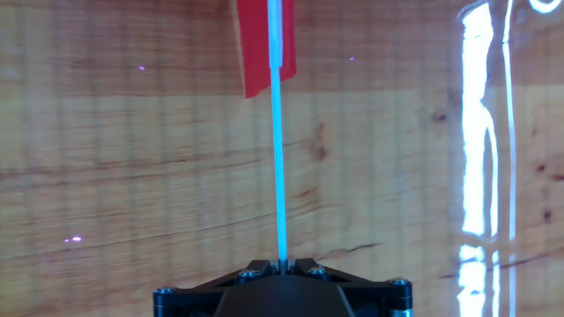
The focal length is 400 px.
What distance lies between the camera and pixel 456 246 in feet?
1.922

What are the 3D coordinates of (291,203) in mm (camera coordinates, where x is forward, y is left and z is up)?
(542, -8, -54)

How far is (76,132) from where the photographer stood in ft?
1.613

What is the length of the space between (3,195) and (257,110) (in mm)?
326

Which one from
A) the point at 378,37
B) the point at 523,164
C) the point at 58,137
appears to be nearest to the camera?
the point at 58,137

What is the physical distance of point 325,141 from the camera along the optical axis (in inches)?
21.49

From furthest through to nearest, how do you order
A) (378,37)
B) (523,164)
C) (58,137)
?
(523,164) → (378,37) → (58,137)

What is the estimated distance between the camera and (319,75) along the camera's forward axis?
0.541 metres

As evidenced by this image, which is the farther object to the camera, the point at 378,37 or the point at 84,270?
the point at 378,37

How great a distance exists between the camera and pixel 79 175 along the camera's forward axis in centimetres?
49.4

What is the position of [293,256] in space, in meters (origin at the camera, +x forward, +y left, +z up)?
(0.544, -0.010, -0.127)

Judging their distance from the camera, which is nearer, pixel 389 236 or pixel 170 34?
pixel 170 34

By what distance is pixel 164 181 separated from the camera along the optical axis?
51.2 centimetres

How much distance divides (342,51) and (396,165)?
17.6 cm

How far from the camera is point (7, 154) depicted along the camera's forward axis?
0.479 meters

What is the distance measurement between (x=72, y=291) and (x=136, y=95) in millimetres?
258

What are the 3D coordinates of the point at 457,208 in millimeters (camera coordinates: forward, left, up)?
(584, -252, -65)

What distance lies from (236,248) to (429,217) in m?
0.279

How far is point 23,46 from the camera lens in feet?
1.568

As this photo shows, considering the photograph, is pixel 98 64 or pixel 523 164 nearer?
pixel 98 64

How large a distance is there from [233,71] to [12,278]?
37.4 centimetres

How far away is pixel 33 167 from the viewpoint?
48.5cm

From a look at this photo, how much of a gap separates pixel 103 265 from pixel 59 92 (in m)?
0.220
